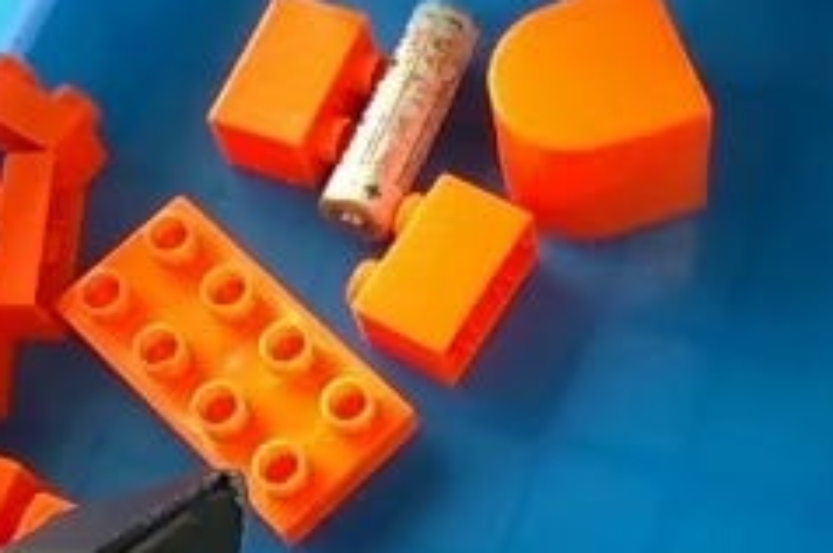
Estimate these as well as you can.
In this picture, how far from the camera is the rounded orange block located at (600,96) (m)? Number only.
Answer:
0.219
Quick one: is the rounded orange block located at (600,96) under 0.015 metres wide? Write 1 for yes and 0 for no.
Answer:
0
